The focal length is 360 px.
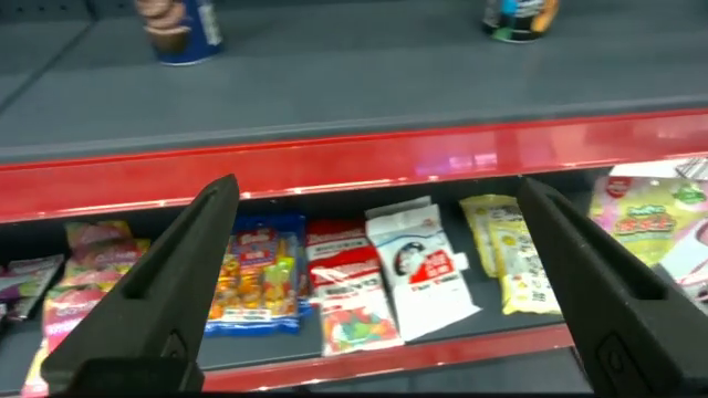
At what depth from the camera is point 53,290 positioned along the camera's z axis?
610 mm

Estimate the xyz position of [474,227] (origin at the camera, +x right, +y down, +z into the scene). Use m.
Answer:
(0.239, 0.042, 0.715)

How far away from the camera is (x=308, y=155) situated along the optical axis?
10.20 inches

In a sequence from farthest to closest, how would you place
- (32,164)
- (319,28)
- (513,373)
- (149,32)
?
(513,373)
(319,28)
(149,32)
(32,164)

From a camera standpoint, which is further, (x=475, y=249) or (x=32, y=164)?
(x=475, y=249)

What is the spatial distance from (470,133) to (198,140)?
0.195 meters

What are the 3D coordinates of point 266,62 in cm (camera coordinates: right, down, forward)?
(-8.4, -13.9, 34.9)

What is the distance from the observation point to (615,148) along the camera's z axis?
0.282m

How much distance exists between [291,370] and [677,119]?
54.7 cm

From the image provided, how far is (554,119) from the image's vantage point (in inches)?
10.75

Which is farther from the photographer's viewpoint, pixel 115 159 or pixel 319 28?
pixel 319 28

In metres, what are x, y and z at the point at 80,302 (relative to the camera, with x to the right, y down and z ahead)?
(-0.453, 0.160, 0.595)

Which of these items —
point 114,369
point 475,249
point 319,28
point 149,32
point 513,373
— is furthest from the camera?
point 513,373

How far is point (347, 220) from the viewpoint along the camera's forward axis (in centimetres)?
72.9

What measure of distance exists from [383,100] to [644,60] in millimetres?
258

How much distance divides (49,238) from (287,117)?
0.715 metres

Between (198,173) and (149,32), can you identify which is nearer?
(198,173)

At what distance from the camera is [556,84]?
304 mm

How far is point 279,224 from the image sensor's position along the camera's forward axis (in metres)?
0.692

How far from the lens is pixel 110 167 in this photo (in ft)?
0.814

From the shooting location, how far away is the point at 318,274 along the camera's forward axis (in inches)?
24.02

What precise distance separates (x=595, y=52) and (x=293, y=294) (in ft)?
1.678

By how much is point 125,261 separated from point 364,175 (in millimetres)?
585
